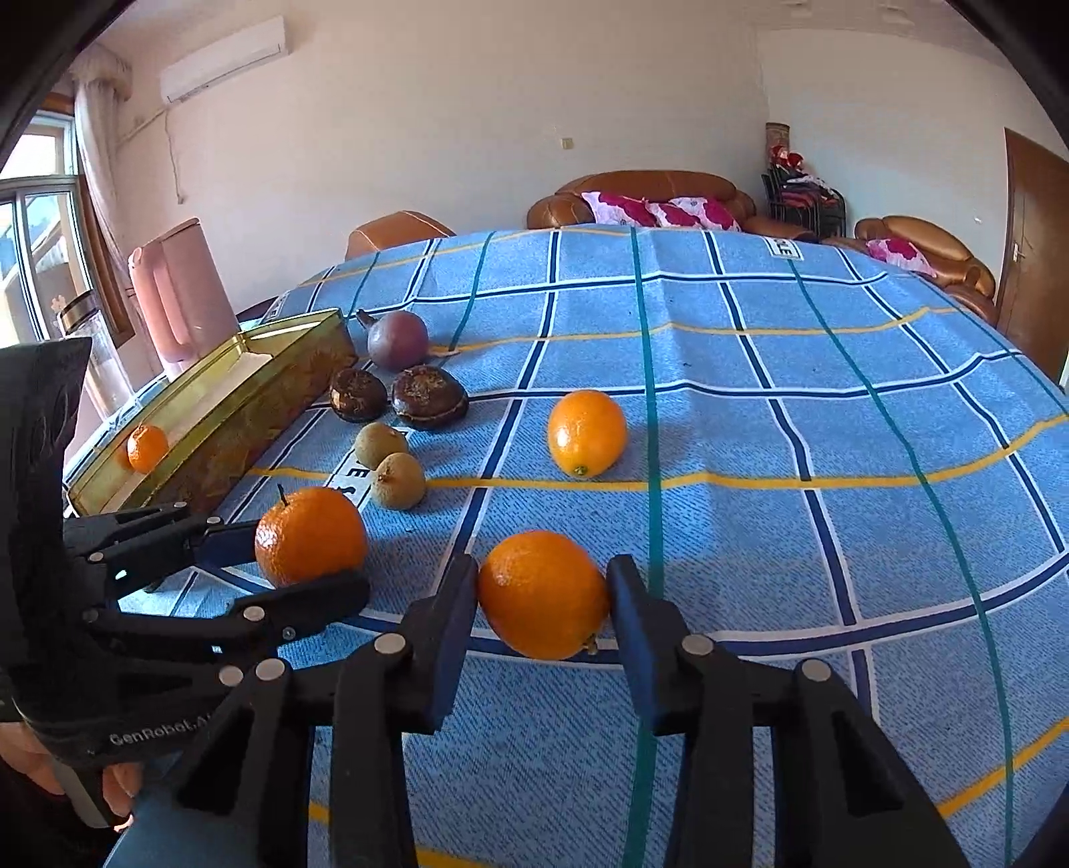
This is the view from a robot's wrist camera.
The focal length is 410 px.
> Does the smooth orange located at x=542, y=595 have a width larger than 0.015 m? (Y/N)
Y
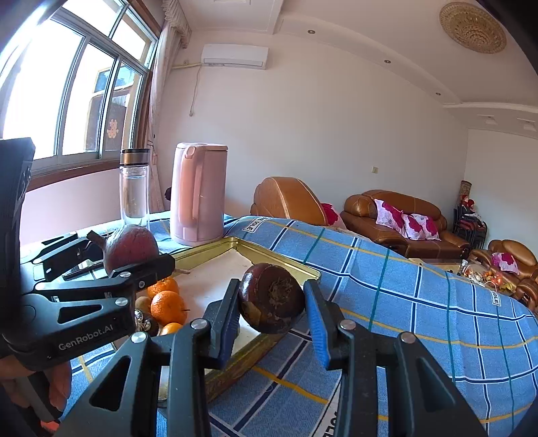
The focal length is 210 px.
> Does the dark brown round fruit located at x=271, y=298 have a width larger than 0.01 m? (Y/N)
Y
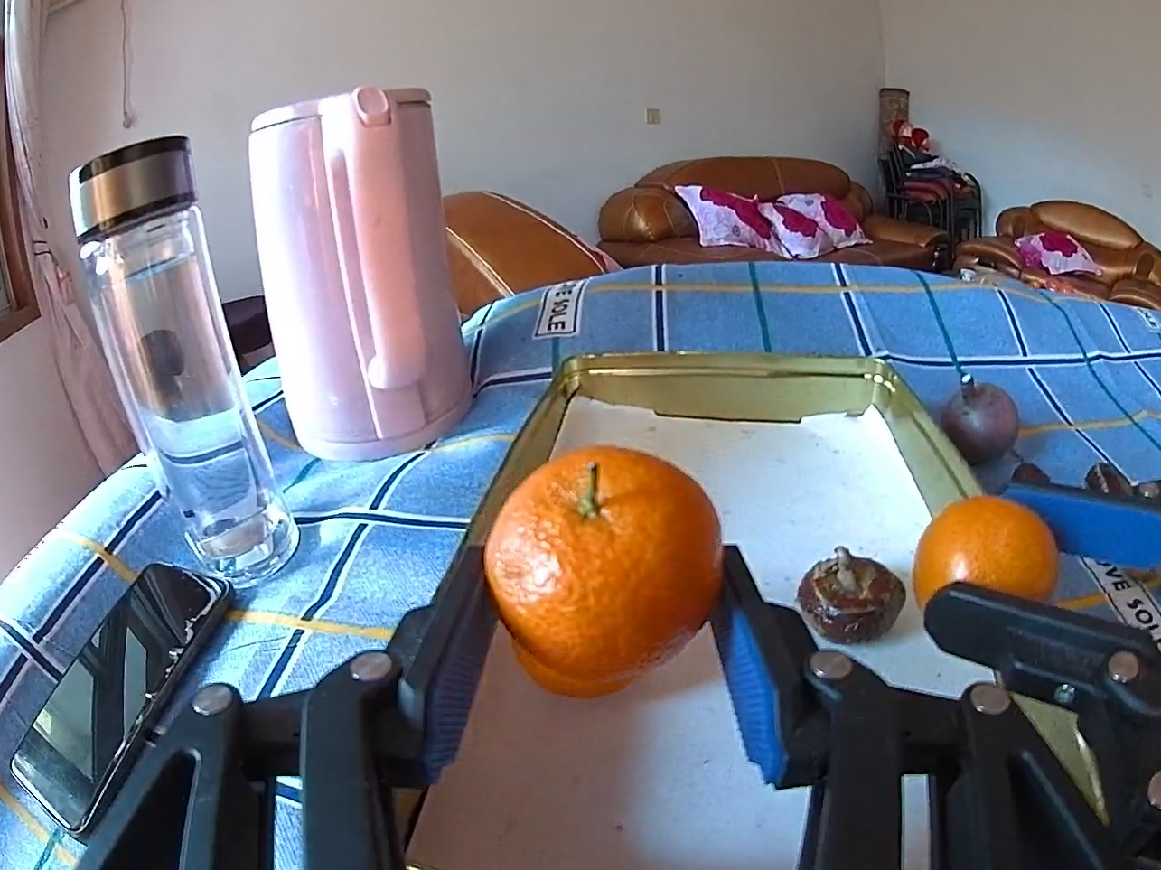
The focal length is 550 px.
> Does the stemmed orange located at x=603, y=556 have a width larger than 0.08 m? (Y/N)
N
